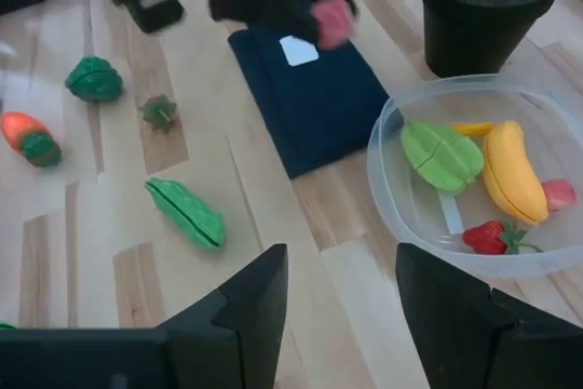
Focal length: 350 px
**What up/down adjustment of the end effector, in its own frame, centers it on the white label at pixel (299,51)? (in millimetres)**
Up 70 mm.

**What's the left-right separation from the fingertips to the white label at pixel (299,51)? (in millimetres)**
Left 24 mm.

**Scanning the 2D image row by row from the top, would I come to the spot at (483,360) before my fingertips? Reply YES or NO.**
NO.

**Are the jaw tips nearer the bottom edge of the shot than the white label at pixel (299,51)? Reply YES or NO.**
YES.

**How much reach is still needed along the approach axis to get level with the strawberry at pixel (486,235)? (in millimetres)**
Around 141 mm.

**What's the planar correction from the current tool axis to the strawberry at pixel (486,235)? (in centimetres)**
Right 12.1 cm and down 6.4 cm.

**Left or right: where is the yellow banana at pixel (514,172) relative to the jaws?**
Right.

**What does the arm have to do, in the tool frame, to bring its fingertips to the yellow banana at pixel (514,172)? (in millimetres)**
Right 152 mm, down 24 mm and forward 172 mm.

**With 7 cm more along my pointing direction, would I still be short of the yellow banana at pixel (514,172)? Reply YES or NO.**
YES.

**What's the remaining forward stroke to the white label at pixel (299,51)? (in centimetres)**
Around 34.6 cm.

